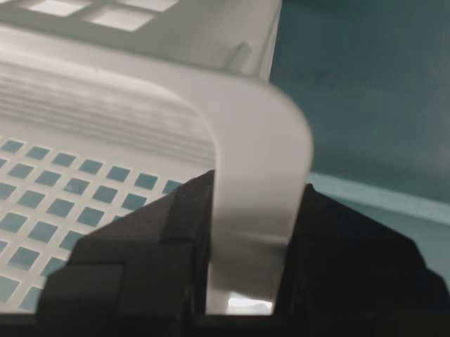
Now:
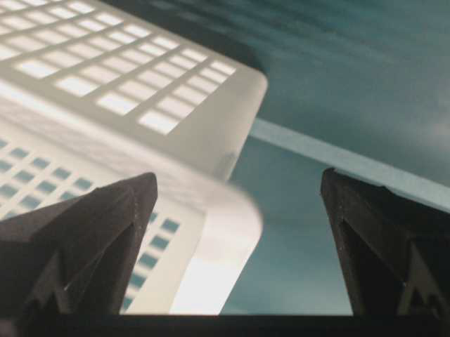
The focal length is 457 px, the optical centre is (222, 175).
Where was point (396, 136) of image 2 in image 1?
[408, 158]
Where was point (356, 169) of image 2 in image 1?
[369, 192]
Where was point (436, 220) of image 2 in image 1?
on the gripper
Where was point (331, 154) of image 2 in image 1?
[341, 180]
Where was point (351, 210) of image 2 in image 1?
on the gripper
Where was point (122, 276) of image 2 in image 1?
on the gripper
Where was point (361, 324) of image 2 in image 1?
on the gripper
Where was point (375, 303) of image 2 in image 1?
on the gripper
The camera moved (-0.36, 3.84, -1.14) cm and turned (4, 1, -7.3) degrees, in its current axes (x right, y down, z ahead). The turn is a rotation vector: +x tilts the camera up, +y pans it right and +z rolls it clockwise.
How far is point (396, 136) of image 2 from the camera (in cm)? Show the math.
Match in image 1: (408, 158)
Lens distortion: small
Corrected for the turn = (408, 158) rotated by (-4, -1, 7.3) degrees = (398, 213)
Disparity in y = 213 - 136 = 77 px
Pixels from centre = 213 - 175 = 38 px
Depth = (focal length * move down - pixels from centre * move ahead) / disparity = (457 * 3.84 - 38 * (-1.14)) / 77 = (1754.88 - (-43.32)) / 77 = 1798.2 / 77 = 23.4 cm
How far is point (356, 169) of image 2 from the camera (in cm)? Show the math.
Match in image 1: (369, 192)
Lens distortion: small
Corrected for the turn = (369, 192) rotated by (-4, -1, 7.3) degrees = (356, 242)
Disparity in y = 242 - 169 = 73 px
Pixels from centre = 242 - 175 = 67 px
Depth = (focal length * move down - pixels from centre * move ahead) / disparity = (457 * 3.84 - 67 * (-1.14)) / 73 = (1754.88 - (-76.38)) / 73 = 1831.26 / 73 = 25.1 cm
